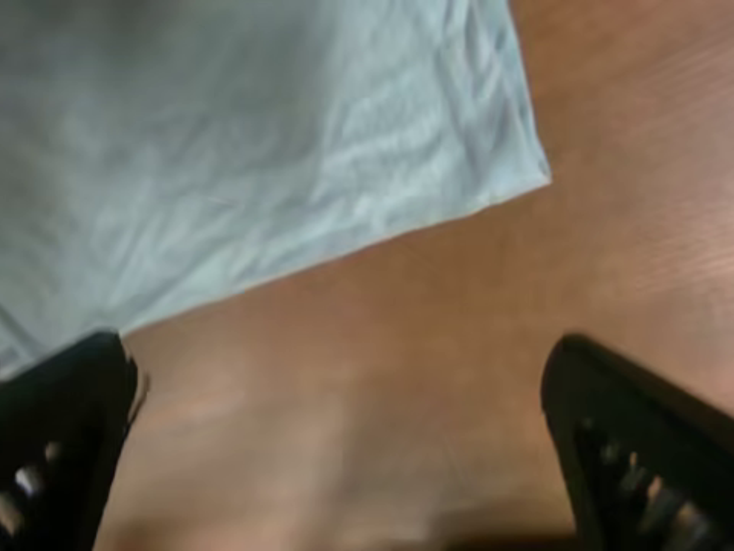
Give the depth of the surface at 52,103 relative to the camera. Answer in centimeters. 24.1 cm
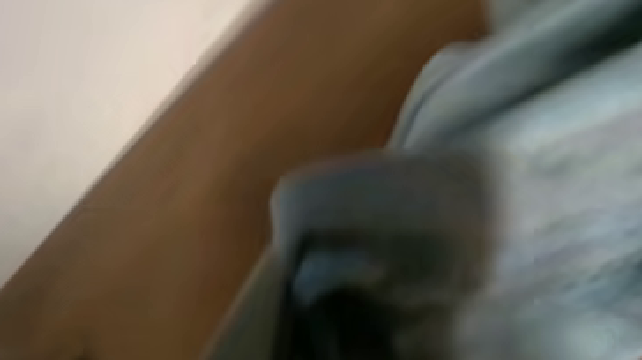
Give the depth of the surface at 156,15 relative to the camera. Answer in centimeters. 59.8 cm
